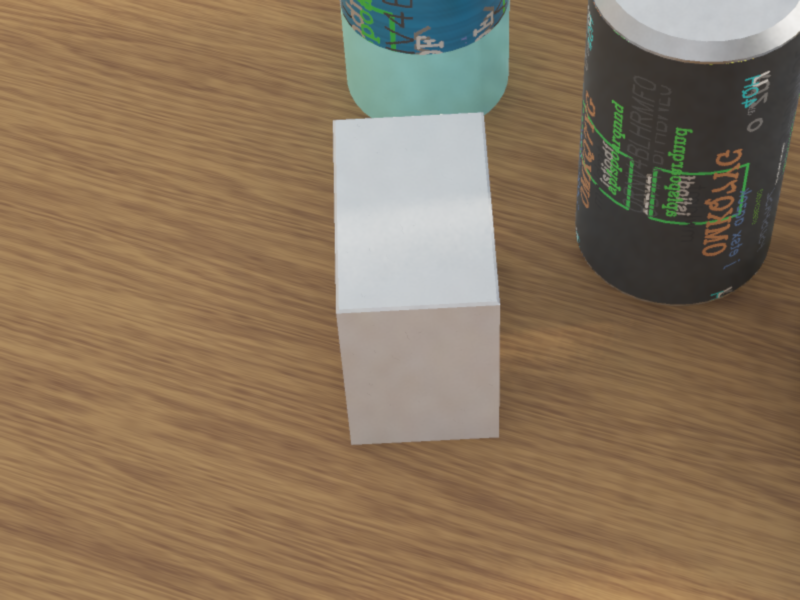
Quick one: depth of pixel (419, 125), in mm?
557 millimetres
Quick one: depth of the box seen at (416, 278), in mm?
521 millimetres
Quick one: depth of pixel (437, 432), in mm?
567 millimetres
